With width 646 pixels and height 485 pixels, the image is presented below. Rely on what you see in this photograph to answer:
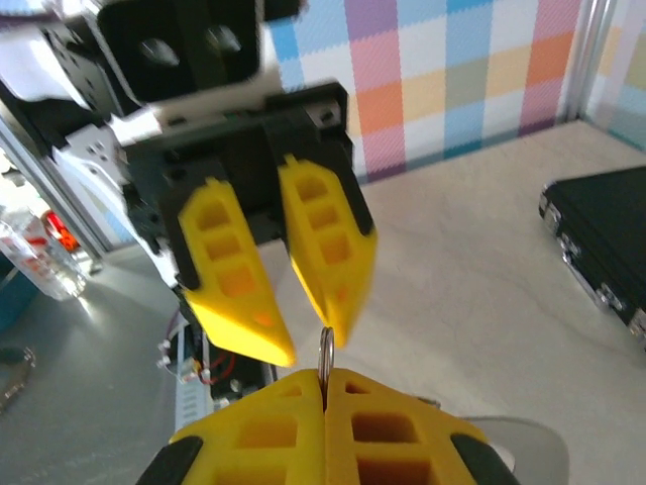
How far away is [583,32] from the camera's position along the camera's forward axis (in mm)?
746

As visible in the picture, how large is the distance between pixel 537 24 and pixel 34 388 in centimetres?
103.0

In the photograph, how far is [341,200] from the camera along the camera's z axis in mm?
138

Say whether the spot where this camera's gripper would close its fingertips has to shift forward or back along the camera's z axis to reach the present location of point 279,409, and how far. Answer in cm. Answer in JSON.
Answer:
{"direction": "back", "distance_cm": 2.0}

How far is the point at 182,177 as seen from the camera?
0.145 m

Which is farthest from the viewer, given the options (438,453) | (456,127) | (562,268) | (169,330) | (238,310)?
(456,127)

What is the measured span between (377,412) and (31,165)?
2.526 ft

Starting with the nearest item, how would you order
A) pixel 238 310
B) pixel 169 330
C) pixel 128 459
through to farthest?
pixel 238 310 → pixel 128 459 → pixel 169 330

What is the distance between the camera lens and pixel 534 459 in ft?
1.280

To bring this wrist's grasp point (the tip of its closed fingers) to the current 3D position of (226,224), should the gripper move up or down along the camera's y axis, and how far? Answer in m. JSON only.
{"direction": "up", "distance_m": 0.042}

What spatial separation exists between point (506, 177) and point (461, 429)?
74.4 cm

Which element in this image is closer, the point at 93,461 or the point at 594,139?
the point at 93,461

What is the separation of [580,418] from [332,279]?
1.392ft

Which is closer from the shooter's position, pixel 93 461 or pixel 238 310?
pixel 238 310

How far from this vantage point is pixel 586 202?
0.535m

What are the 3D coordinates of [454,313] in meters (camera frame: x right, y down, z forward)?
(0.182, 0.093, 0.530)

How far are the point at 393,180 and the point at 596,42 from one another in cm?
46.3

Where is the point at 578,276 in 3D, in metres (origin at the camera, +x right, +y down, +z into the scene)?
(0.349, 0.043, 0.526)

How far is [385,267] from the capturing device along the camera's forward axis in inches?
24.26

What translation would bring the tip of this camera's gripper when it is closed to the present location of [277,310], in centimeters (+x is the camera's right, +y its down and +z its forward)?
(-1.4, -1.4, 3.0)

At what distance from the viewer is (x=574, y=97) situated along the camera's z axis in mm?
825

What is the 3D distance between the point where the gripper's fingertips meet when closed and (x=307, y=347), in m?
0.455

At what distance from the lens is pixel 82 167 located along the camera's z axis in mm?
434

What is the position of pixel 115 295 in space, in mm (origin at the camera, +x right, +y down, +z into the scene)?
(-354, 90, 688)

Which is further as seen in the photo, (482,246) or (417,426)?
(482,246)

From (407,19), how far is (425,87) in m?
0.129

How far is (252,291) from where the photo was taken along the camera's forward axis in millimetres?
124
